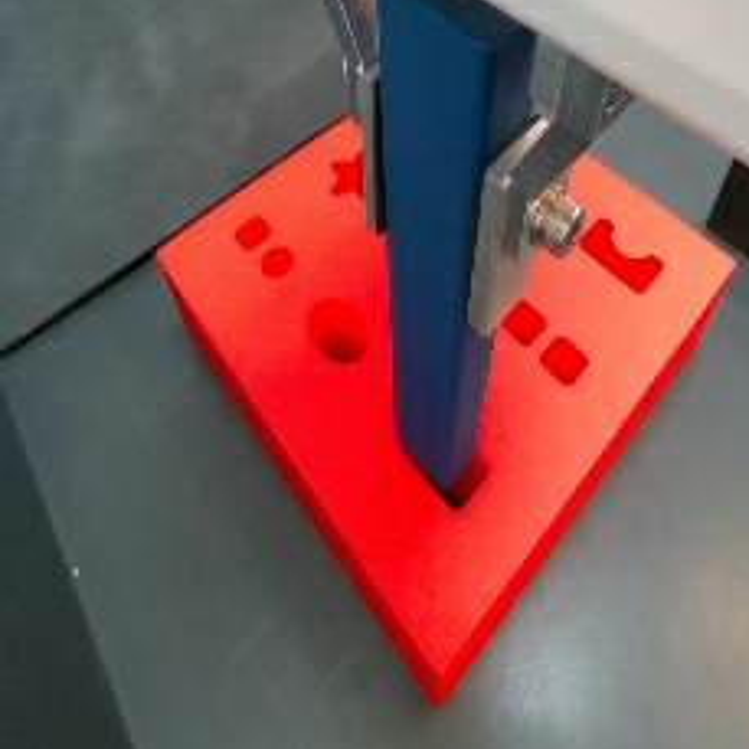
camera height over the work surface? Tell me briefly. The lens's height over the work surface is 0.245 m.
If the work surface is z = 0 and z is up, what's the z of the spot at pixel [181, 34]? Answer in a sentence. Relative to the work surface, the height of the spot at pixel [181, 34] is 0.073 m.
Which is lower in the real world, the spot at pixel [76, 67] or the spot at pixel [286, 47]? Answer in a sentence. Of the spot at pixel [76, 67] and the spot at pixel [286, 47], the spot at pixel [286, 47] is lower.
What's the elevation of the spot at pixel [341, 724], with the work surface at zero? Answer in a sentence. The spot at pixel [341, 724] is 0.000 m above the work surface.
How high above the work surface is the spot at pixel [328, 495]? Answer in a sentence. Relative to the work surface, the height of the spot at pixel [328, 495] is 0.049 m.
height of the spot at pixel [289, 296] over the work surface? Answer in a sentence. The spot at pixel [289, 296] is 0.050 m above the work surface.
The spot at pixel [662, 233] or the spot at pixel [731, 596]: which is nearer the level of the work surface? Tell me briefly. The one that's lower is the spot at pixel [731, 596].
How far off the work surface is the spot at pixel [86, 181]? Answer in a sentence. Measured up from the work surface, the spot at pixel [86, 181] is at 0.042 m.
